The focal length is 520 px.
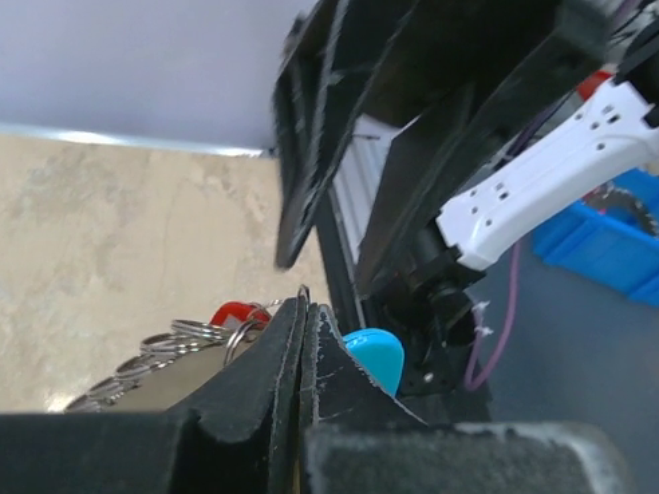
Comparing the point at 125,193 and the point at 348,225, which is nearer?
the point at 125,193

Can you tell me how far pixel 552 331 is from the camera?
67.1cm

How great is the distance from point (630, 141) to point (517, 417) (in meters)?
0.33

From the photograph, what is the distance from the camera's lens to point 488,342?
0.62 metres

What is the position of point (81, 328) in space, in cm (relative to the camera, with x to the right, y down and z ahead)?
(-23.3, 7.6, 49.2)

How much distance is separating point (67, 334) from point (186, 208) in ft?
0.63

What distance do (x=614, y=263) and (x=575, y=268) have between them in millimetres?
51

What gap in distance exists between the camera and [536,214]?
0.46m

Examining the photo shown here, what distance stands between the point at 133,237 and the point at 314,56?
0.43 metres

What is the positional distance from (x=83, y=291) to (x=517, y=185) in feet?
1.39

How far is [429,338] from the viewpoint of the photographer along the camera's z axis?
1.932 feet

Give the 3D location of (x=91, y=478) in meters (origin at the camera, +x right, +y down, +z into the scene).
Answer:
(-0.014, 0.014, 0.032)

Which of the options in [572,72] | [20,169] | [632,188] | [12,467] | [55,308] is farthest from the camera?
[632,188]

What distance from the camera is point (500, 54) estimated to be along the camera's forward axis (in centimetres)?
17.1

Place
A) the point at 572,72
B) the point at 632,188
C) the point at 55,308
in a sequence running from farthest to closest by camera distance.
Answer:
the point at 632,188 → the point at 55,308 → the point at 572,72

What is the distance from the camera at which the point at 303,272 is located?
613 mm

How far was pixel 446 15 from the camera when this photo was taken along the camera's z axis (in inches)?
6.53

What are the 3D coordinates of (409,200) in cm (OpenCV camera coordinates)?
(2.9, -1.7, 19.1)

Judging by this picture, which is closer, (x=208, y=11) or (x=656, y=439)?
(x=208, y=11)

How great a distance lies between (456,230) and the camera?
19.24 inches

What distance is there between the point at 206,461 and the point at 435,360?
56.1cm

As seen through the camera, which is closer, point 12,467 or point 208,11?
point 12,467

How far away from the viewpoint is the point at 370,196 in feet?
2.36
